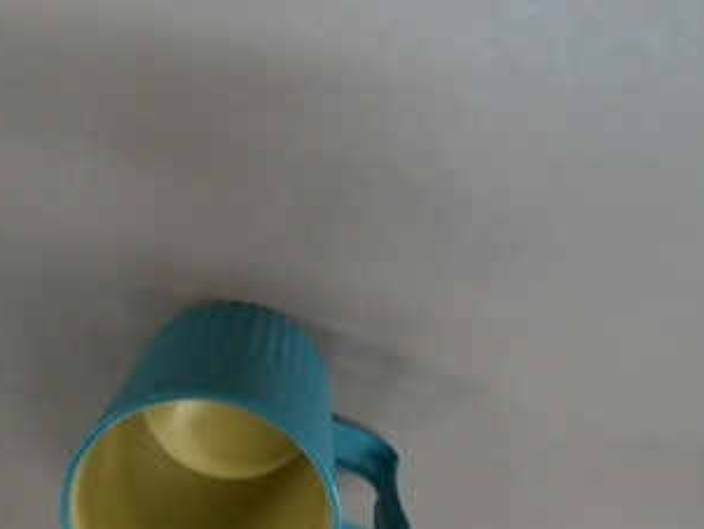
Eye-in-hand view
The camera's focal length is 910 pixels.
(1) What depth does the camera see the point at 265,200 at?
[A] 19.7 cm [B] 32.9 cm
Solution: B
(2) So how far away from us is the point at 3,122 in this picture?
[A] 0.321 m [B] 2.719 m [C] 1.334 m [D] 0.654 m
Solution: A
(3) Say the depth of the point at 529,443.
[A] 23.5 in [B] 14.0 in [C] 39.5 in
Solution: B
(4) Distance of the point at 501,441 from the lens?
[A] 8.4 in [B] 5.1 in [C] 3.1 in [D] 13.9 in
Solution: D
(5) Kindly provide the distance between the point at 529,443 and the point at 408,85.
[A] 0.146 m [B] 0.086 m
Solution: A
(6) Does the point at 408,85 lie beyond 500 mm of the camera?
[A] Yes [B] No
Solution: B
